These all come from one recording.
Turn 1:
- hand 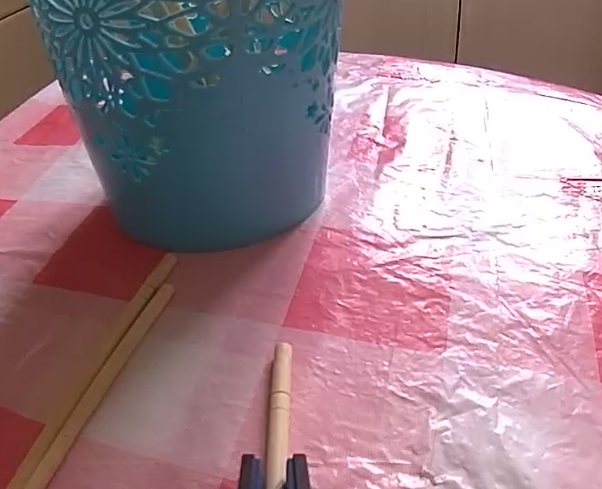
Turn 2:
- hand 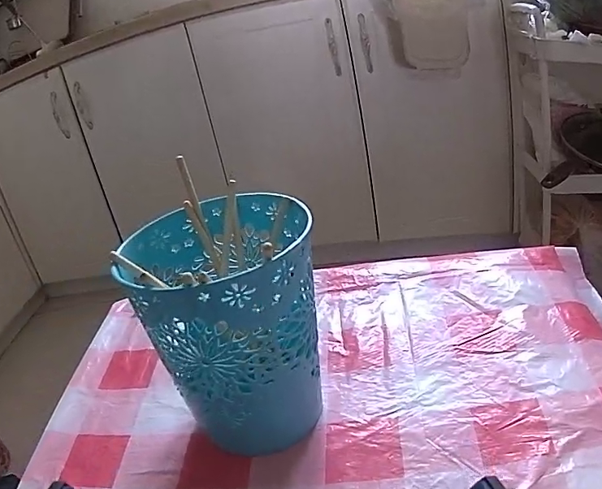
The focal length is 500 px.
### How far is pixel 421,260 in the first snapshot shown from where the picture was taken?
18.9 cm

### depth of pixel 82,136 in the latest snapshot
128.6 cm

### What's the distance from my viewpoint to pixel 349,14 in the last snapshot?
107.9 cm

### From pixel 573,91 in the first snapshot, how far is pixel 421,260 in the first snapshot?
25.0 cm

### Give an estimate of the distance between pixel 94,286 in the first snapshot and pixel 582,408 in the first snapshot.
18.1 cm

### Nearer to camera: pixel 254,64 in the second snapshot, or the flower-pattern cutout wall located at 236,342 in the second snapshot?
the flower-pattern cutout wall located at 236,342 in the second snapshot

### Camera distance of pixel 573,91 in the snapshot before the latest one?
32.9 cm

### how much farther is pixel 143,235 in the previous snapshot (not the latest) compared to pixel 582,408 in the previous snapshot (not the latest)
6.6 cm

